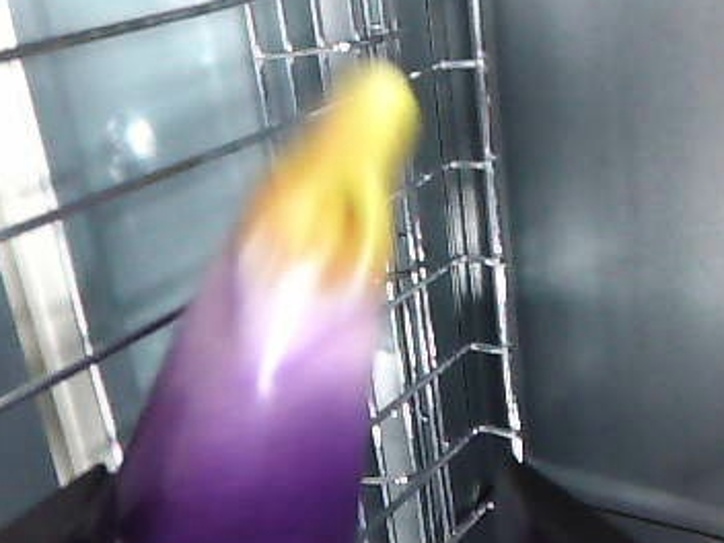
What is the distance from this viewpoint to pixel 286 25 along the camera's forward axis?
0.264 m

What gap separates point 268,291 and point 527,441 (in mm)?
210

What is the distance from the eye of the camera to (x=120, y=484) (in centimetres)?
13.4

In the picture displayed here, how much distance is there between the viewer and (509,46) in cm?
27.8

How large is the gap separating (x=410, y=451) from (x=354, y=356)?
0.162 meters

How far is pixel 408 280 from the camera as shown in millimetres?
282

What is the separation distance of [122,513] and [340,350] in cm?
3.9

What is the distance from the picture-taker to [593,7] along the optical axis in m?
0.263

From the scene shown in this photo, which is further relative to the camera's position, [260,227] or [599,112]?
[599,112]

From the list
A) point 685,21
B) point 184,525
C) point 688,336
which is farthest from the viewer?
point 688,336

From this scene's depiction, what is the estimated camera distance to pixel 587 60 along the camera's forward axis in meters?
0.269

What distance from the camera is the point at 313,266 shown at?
0.445 feet

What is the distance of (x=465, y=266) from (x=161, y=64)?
119mm

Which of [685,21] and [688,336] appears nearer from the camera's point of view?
[685,21]

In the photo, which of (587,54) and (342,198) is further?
(587,54)

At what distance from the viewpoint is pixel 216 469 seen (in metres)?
0.128

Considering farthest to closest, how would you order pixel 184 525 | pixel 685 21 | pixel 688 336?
pixel 688 336
pixel 685 21
pixel 184 525

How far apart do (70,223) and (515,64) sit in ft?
0.463

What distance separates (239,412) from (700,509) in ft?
0.729

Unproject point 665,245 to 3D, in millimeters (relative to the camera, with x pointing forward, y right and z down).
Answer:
(277, 88, -8)

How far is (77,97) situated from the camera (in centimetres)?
21.0

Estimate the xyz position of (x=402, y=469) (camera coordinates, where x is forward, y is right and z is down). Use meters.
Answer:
(0.290, 0.012, 0.062)

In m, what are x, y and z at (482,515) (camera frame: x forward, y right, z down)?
(0.311, 0.040, 0.081)
